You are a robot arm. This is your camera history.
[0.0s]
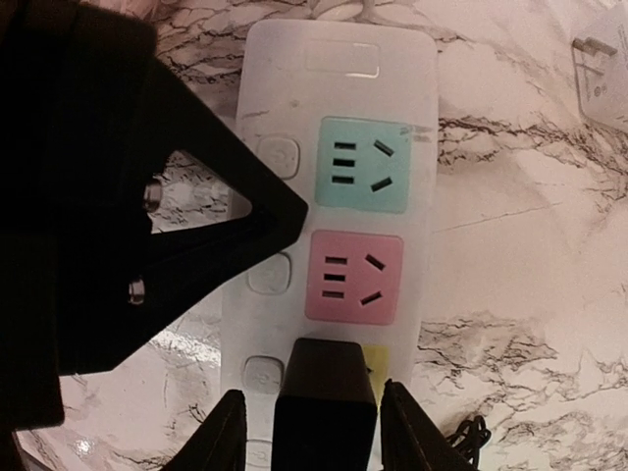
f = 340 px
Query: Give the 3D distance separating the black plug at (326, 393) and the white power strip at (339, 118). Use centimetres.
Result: 9.2 centimeters
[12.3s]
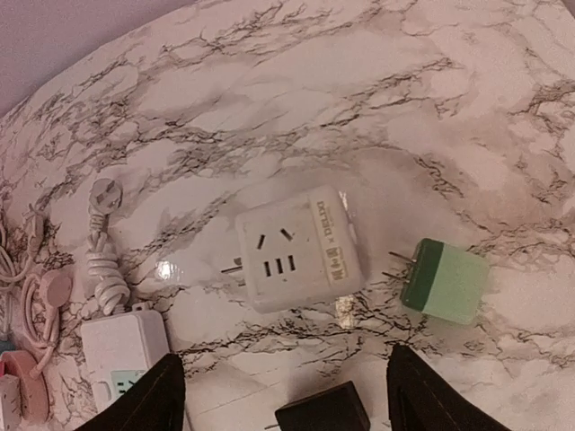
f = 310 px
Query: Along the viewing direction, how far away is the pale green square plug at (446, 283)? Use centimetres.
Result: 15.1 centimeters
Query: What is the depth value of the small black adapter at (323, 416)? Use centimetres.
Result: 15.3 centimeters
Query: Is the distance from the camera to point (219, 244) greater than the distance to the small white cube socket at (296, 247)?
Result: Yes
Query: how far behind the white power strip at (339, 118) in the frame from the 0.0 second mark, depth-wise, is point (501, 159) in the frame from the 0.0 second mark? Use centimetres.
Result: 2.7 centimeters
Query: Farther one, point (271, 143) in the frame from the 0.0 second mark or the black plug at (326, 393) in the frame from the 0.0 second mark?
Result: Point (271, 143) in the frame from the 0.0 second mark
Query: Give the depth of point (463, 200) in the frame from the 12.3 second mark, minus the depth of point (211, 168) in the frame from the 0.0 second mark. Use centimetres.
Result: 11.1 centimeters
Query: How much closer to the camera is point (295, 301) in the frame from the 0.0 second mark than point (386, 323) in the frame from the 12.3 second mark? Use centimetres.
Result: 5.7 centimeters
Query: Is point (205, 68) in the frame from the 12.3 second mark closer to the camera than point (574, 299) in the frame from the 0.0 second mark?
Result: No
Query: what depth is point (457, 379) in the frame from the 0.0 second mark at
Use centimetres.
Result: 15.1 centimeters
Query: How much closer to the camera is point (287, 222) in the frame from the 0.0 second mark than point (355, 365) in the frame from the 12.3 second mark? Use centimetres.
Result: 7.0 centimeters
